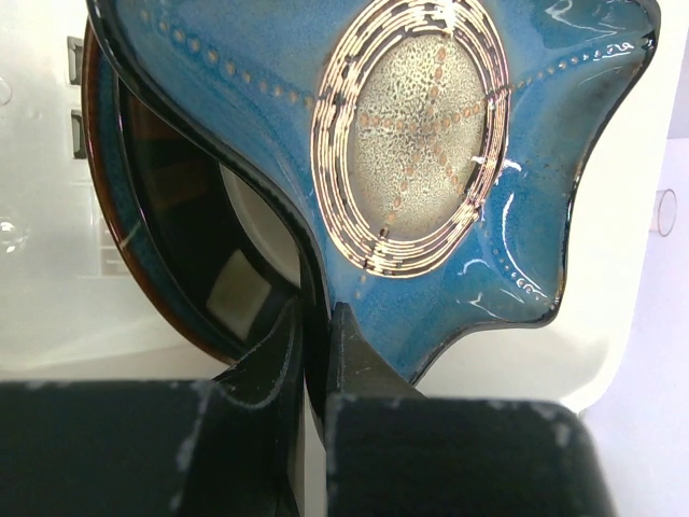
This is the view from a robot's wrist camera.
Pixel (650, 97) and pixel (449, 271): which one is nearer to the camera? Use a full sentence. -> Out of pixel (650, 97) and pixel (449, 271), closest to the camera is pixel (449, 271).
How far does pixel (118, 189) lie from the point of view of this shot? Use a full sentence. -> Looking through the camera, pixel (118, 189) is about 0.12 meters away.
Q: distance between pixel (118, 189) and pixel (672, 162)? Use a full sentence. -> The 3D distance between pixel (118, 189) and pixel (672, 162) comes to 0.79 meters.
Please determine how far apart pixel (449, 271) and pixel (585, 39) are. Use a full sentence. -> The Euclidean distance from pixel (449, 271) to pixel (585, 39) measures 0.11 meters.
